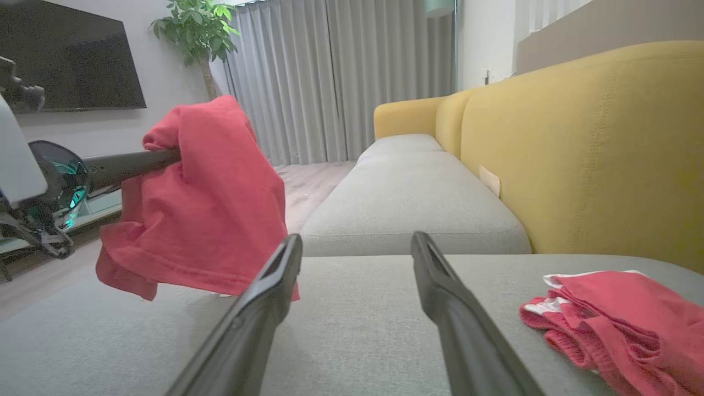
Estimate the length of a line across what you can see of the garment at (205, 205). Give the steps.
True size ≈ 16.1 cm
Edges: (170, 284), (246, 116)
Size in the image = √((246 − 170)² + (284 − 116)²) = 184 px
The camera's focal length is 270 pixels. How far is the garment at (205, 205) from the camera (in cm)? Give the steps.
Depth = focal length × true size ÷ size in the image = 270 × 16.1 ÷ 184 = 23.6 cm
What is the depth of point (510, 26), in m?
1.48
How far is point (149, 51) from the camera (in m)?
2.58
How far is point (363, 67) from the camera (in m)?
3.37
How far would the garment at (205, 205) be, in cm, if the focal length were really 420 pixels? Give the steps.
Depth = focal length × true size ÷ size in the image = 420 × 16.1 ÷ 184 = 36.8 cm
